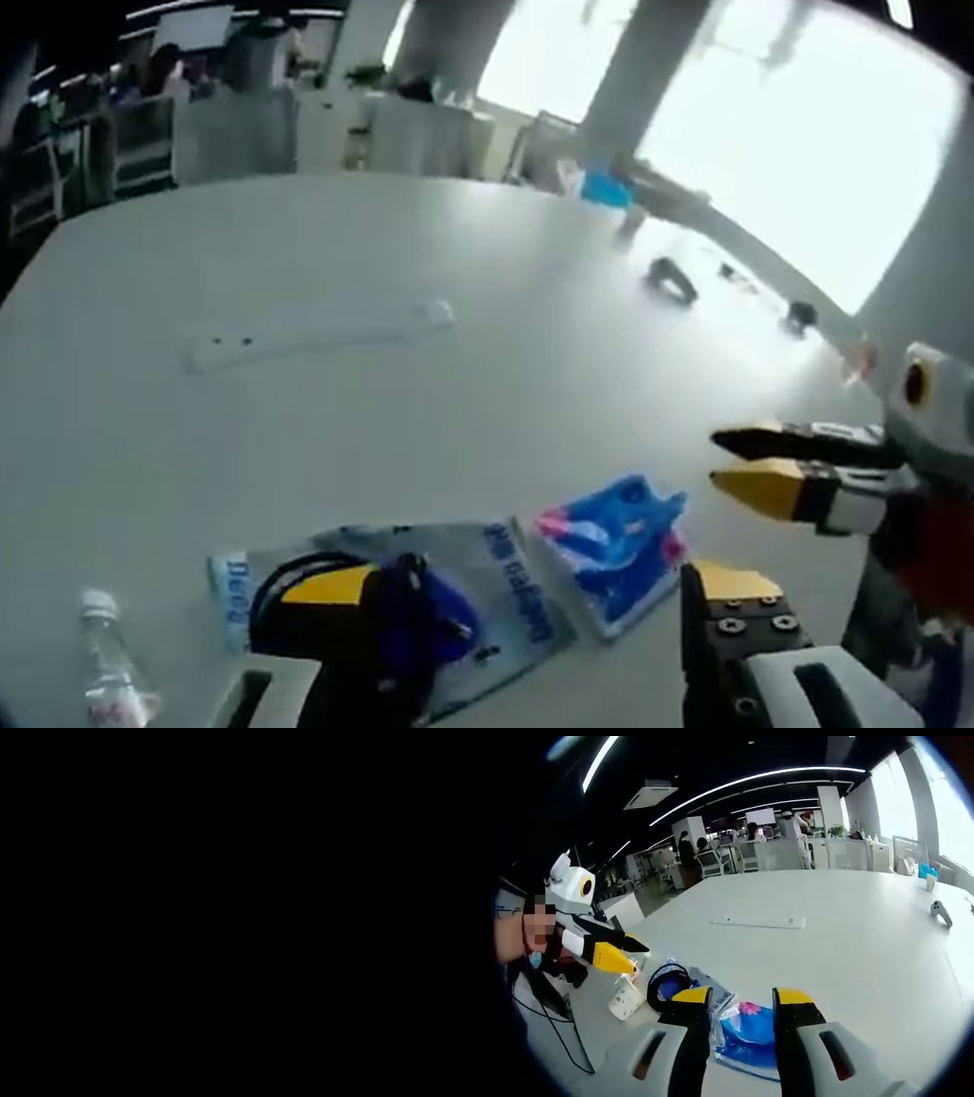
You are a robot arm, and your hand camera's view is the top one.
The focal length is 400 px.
the point at [265, 200] z distance from camera = 60.6 cm
the point at [431, 164] camera range = 139.5 cm
depth reading for the long white strip seen at [324, 336] = 38.2 cm
the blue flowered tissue pack seen at [618, 546] camera distance = 26.9 cm
